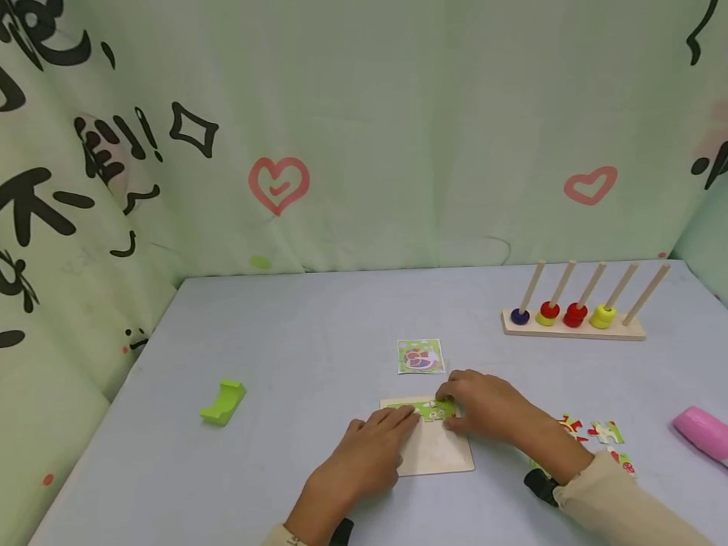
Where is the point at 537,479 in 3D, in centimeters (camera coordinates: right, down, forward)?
(19.0, 25.1, 39.7)

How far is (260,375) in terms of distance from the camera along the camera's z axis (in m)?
0.567

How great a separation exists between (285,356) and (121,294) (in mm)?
292

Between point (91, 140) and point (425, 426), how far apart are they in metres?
0.658

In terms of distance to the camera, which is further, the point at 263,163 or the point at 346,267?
the point at 346,267

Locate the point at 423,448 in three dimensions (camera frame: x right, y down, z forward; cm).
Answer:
(7.8, 25.2, 47.4)

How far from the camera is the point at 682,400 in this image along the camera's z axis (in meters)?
0.481

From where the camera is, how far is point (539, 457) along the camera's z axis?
0.365m

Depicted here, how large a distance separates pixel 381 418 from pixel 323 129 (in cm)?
46.6

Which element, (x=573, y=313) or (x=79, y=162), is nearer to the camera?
(x=79, y=162)

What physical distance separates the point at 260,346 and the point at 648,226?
73.8cm

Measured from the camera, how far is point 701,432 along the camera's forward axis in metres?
0.432

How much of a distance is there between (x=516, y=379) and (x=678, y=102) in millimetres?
512

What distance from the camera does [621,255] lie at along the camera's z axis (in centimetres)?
71.8

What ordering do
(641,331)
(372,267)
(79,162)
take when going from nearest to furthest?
(79,162)
(641,331)
(372,267)

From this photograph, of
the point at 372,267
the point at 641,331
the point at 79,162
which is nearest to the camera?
the point at 79,162

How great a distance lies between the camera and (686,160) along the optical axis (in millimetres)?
576

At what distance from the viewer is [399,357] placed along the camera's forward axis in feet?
1.927

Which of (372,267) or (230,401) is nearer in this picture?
(230,401)

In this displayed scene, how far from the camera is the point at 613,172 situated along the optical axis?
591 mm

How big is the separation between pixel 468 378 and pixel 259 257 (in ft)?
1.528

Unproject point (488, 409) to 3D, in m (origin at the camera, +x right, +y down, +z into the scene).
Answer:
(0.138, 0.167, 0.403)

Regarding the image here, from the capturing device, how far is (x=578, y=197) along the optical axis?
626mm
